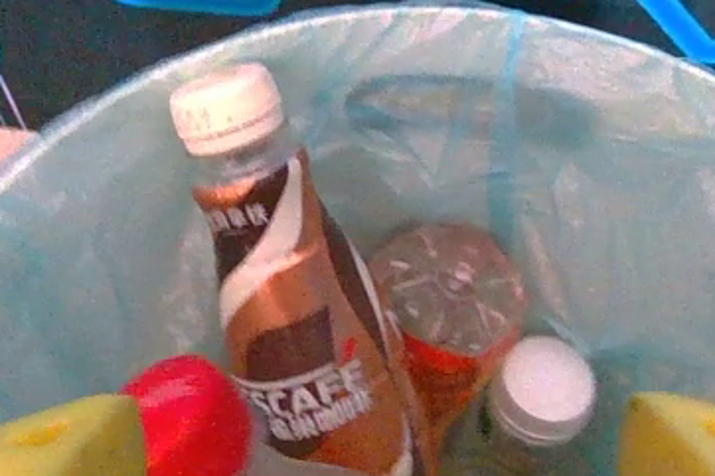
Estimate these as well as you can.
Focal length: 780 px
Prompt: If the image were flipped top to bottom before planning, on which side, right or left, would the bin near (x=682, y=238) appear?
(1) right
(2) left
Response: 1

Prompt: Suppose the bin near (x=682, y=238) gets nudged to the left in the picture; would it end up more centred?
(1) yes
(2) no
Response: 1

